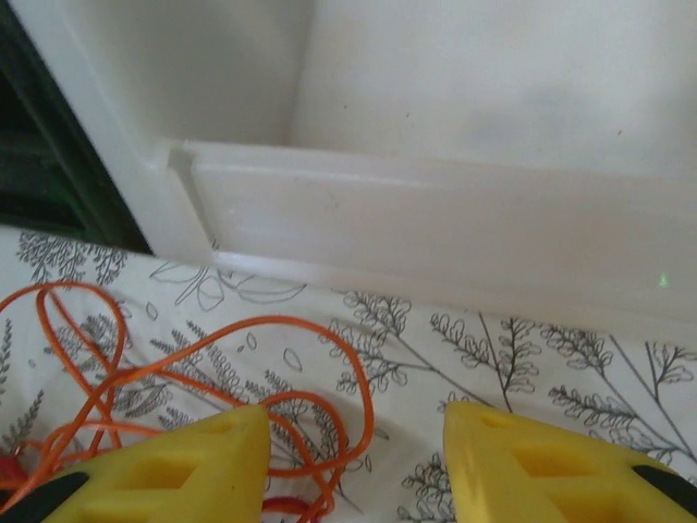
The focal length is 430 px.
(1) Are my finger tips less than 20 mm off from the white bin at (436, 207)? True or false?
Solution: false
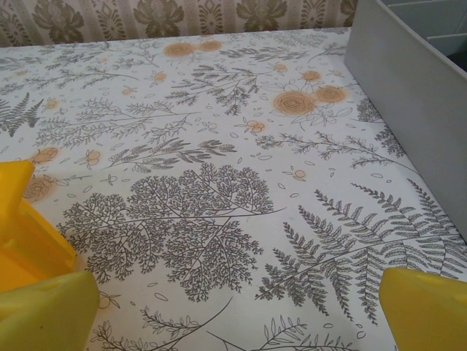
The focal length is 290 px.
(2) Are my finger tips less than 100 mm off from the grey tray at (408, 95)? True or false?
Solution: false
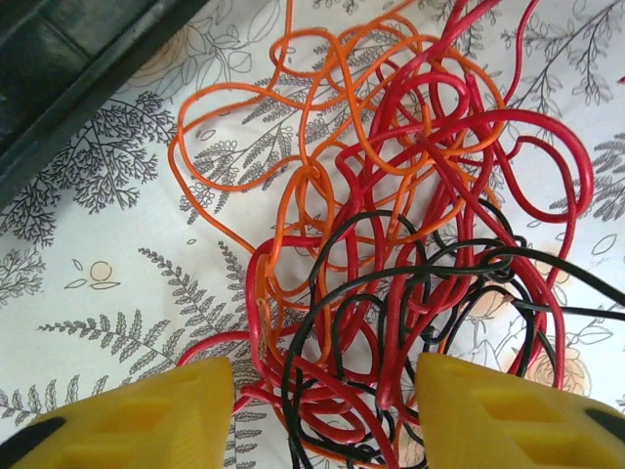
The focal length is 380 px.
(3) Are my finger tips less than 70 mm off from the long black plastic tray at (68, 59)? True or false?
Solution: false
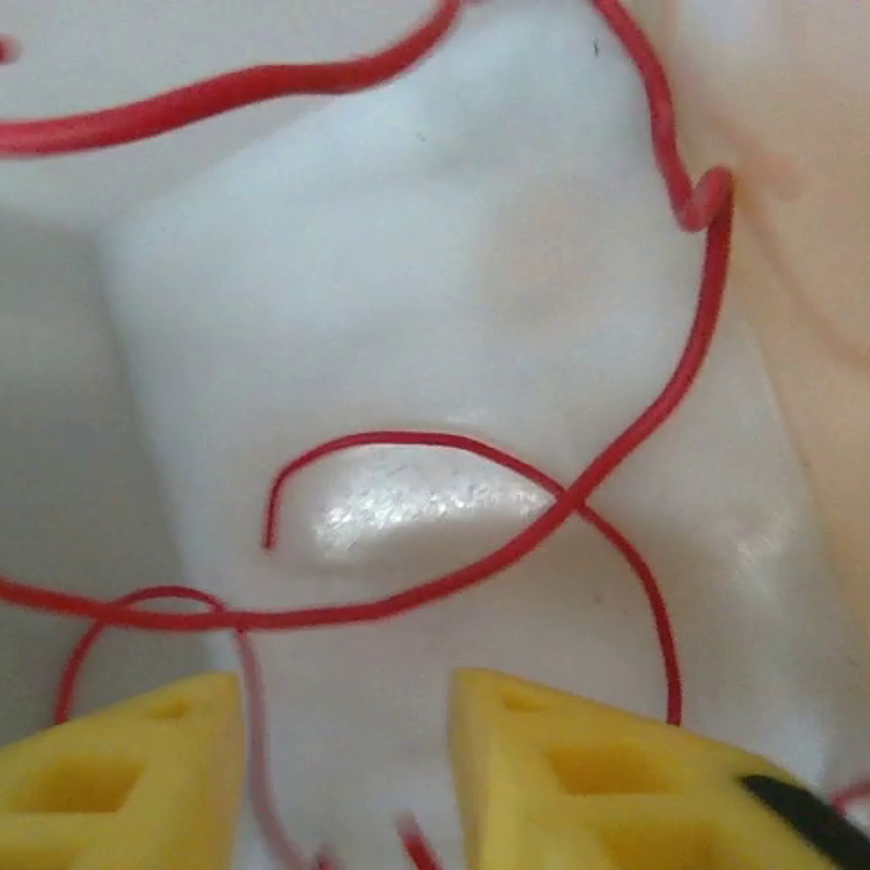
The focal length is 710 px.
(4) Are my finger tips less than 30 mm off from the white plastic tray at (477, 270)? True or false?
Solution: false
